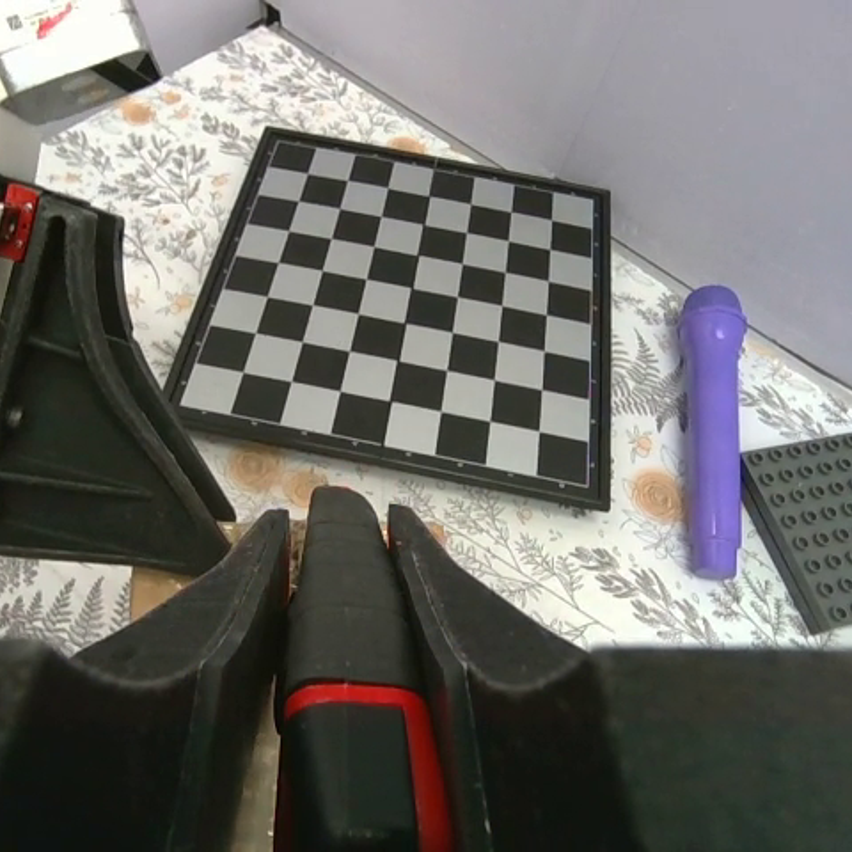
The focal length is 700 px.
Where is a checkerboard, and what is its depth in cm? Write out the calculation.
Pixel: (402, 315)
Edge pixels: (210, 272), (606, 351)
Size in pixels = sqrt((606 - 210)**2 + (351 - 272)**2) = 404 px
Actual size ~ 31.0 cm
Distance = focal length * actual size / size in pixels = 700 * 31.0 / 404 = 53.7 cm
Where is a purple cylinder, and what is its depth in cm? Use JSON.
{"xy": [712, 323], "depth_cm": 52.5}
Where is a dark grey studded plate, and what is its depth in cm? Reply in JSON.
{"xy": [828, 501], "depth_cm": 47.9}
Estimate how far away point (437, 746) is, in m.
0.07
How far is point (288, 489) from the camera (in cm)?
48.1
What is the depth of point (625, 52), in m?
0.53
